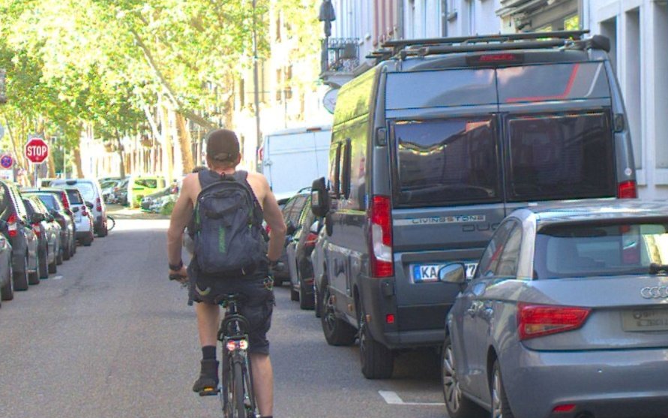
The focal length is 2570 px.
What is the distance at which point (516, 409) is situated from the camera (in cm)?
1447

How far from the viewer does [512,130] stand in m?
19.0

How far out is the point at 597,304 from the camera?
13835mm

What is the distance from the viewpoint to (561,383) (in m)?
13.7
